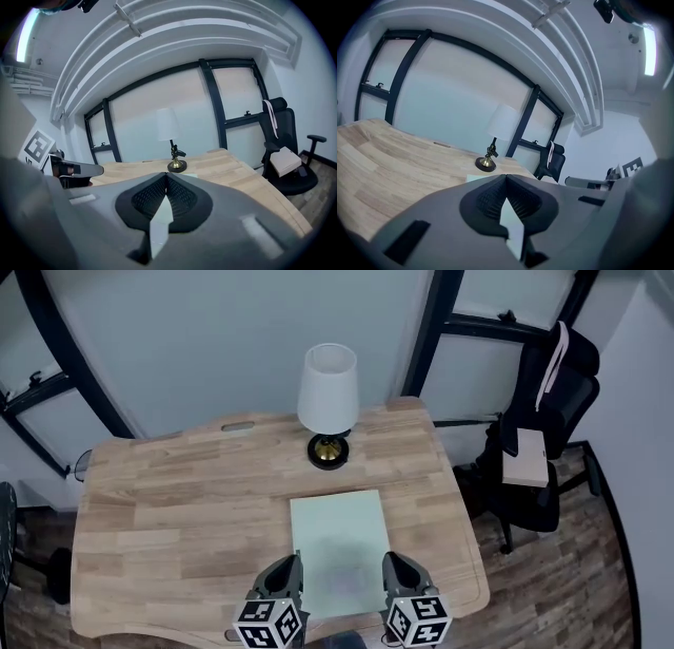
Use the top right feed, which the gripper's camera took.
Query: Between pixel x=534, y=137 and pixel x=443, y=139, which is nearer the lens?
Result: pixel x=443, y=139
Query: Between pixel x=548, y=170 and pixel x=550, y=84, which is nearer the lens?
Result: pixel x=550, y=84
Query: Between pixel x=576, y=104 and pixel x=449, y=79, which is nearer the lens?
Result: pixel x=449, y=79
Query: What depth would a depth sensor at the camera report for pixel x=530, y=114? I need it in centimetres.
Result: 109.6
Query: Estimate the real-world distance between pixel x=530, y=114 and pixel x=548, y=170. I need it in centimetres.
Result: 90.9
